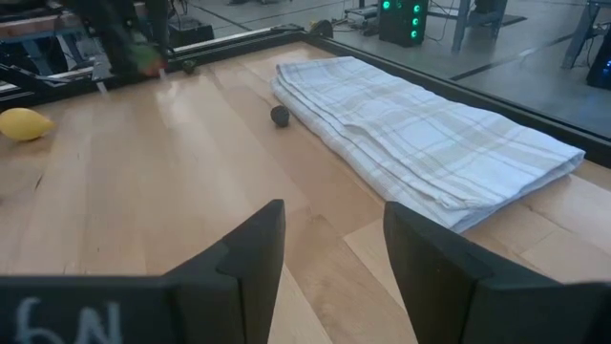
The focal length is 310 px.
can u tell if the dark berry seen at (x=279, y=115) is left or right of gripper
Left
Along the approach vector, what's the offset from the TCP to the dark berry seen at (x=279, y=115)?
Around 294 mm
